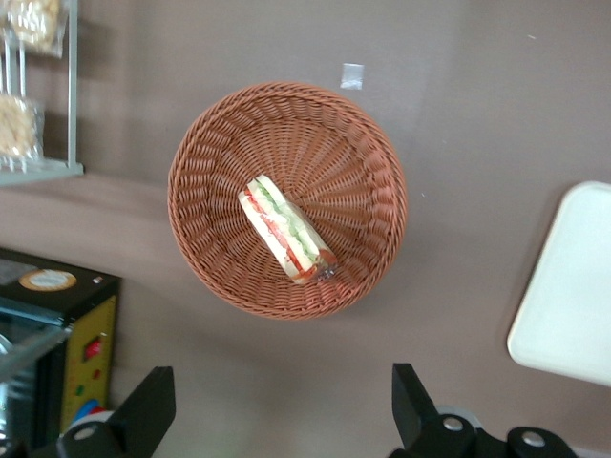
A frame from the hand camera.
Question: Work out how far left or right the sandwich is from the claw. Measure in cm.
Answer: 0.5 centimeters to the right

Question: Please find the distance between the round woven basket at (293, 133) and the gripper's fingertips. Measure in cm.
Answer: 36.0 centimeters

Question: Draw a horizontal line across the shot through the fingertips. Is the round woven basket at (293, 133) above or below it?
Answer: above

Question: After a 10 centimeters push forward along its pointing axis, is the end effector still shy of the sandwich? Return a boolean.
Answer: true

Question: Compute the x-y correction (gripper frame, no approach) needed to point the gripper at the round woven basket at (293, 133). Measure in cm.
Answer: 0.5 centimeters to the left / 12.8 centimeters up

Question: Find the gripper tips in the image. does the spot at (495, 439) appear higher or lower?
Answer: lower

